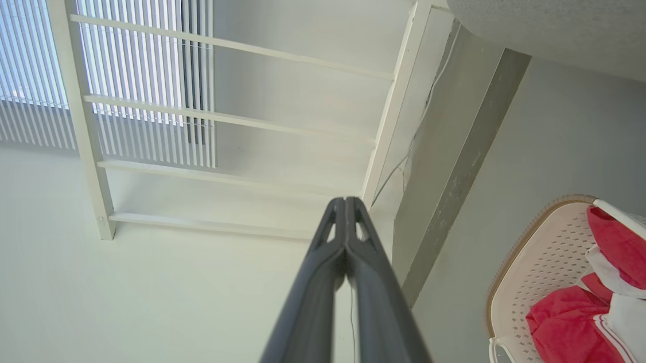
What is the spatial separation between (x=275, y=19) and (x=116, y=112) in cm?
55.7

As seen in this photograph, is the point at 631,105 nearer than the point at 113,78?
Yes

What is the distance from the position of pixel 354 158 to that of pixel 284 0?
57.3 cm

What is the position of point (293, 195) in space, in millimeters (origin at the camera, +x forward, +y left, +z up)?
(1077, 111, -57)

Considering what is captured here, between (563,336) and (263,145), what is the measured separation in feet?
3.175

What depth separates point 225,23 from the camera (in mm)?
880

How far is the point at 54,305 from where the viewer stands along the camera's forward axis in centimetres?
87.8

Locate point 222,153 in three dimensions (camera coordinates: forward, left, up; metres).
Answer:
(1.073, 0.377, 0.104)

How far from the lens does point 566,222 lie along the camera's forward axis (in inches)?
14.30

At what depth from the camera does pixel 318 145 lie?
107.1cm

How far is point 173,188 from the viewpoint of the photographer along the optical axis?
1021 millimetres

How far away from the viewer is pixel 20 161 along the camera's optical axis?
99.3 centimetres

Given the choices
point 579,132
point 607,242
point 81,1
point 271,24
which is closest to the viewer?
point 607,242

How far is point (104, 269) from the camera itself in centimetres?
93.0

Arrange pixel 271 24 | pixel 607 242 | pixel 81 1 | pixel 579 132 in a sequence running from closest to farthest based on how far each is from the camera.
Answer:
pixel 607 242 → pixel 579 132 → pixel 81 1 → pixel 271 24

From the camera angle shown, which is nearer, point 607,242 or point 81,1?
point 607,242

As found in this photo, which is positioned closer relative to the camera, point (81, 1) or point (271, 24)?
point (81, 1)

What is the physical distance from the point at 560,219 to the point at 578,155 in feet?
0.595

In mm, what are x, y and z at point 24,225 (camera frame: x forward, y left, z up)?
(938, 996, -147)

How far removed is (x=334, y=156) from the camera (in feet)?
3.574

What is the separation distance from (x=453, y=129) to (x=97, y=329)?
4.017ft

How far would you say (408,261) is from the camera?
91.6 cm

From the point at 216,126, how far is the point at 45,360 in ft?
2.910
